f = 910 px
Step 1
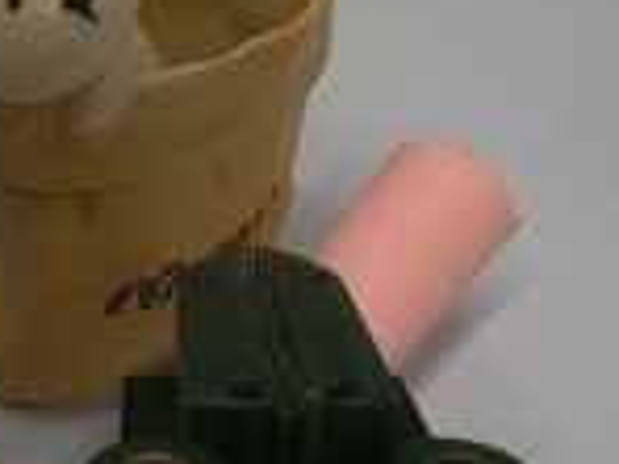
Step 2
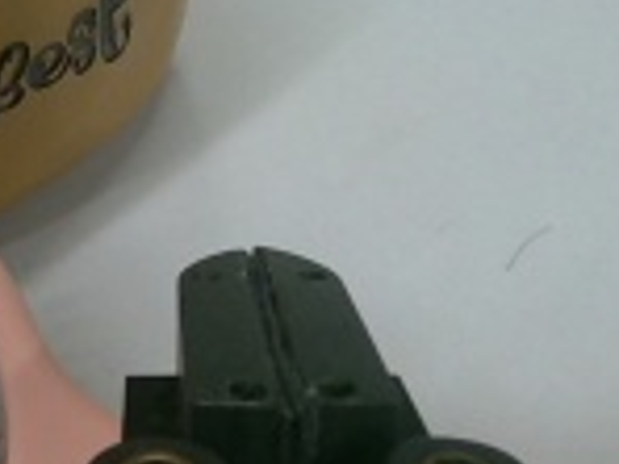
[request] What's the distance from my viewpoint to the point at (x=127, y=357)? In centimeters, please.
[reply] 13 centimeters.
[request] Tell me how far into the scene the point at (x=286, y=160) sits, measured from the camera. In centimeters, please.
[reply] 16 centimeters.
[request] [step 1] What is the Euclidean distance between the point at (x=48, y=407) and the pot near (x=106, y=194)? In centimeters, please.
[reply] 6 centimeters.
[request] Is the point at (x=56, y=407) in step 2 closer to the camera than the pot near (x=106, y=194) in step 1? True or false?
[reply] True.
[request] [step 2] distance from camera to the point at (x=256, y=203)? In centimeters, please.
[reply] 15 centimeters.
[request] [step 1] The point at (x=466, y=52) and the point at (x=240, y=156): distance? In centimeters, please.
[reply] 15 centimeters.
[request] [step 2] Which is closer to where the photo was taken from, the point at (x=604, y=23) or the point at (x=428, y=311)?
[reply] The point at (x=428, y=311).
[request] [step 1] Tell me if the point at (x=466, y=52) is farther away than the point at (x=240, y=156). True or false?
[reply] True.
